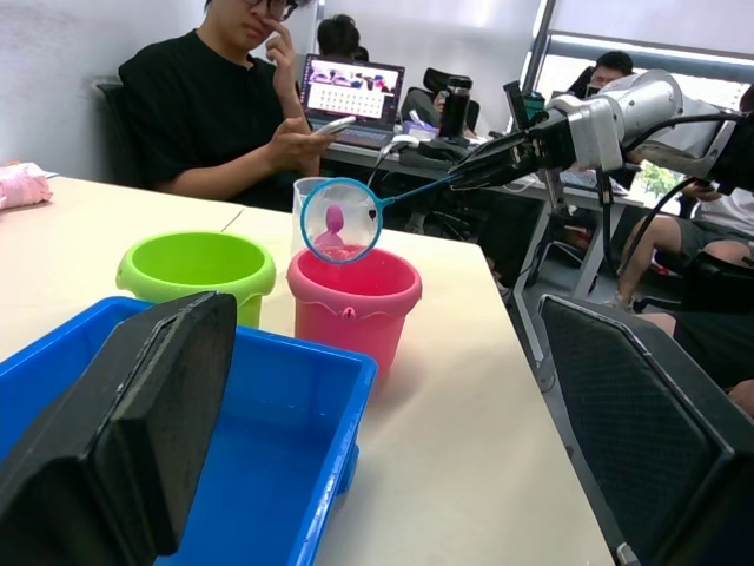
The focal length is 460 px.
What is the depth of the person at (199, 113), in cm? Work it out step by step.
Real span ≈ 37.7 cm
Endpoints: (128, 126), (298, 95)
Span in pixels = √((298 − 128)² + (126 − 95)²) = 173 px
Distance from the camera = focal length × real span / span in pixels = 460 × 37.7 / 173 = 100.2 cm
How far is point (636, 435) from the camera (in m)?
0.07
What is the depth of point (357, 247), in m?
0.42
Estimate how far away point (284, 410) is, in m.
0.32
